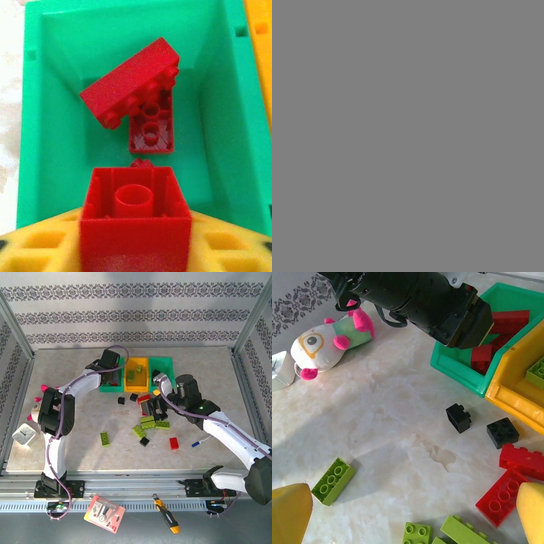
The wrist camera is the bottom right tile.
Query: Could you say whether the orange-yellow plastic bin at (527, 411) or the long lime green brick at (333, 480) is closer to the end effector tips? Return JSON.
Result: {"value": "orange-yellow plastic bin"}
